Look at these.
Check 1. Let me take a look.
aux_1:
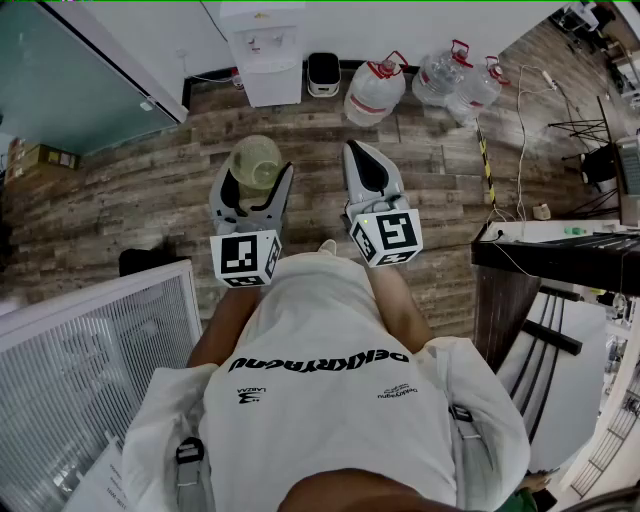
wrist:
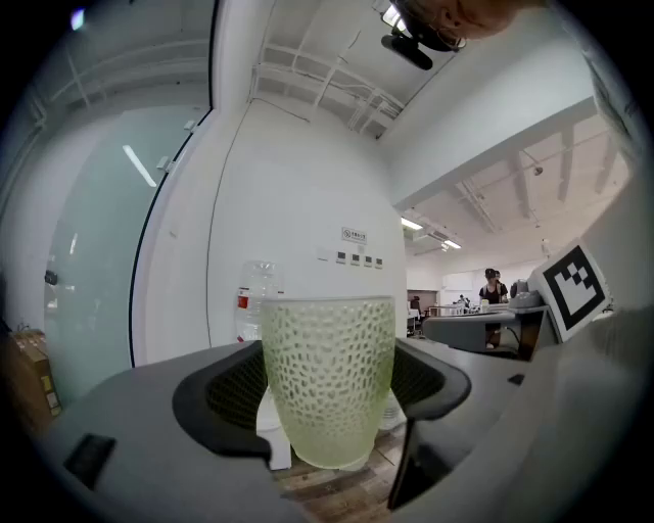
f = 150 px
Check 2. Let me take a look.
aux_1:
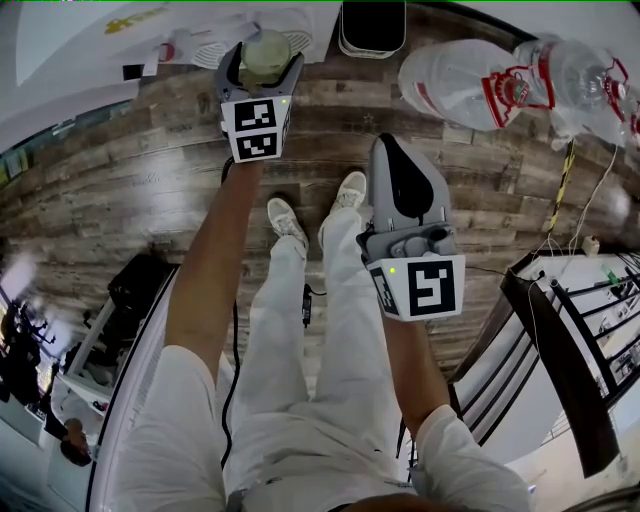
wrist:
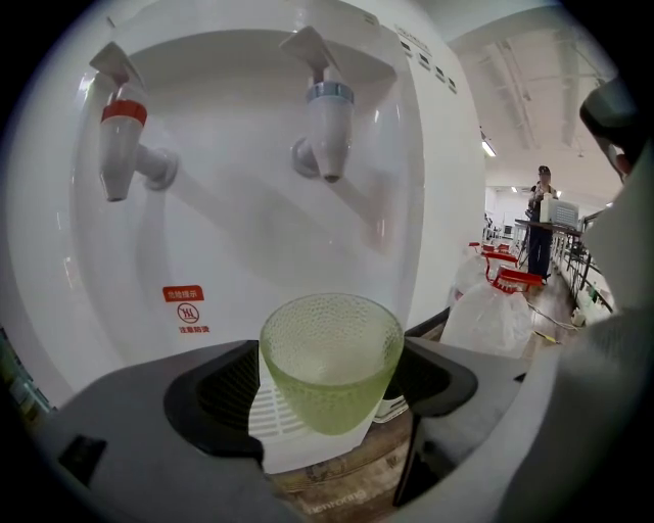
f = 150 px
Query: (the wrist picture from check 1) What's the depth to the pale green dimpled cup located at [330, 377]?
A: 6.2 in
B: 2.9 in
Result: B
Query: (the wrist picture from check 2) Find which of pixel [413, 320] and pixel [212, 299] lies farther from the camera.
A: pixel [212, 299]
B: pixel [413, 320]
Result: B
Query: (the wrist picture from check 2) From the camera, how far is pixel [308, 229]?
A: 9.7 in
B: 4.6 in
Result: B
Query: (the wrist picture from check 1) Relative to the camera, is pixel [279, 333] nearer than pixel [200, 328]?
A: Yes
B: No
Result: A
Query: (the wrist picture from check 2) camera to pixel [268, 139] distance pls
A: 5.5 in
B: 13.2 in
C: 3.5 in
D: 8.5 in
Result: C
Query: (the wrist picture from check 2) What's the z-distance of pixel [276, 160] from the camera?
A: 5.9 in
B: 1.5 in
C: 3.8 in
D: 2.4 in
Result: C
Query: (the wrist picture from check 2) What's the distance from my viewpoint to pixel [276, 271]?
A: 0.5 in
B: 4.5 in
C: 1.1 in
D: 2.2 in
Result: B
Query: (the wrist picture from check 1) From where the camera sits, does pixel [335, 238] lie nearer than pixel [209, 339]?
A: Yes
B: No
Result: B
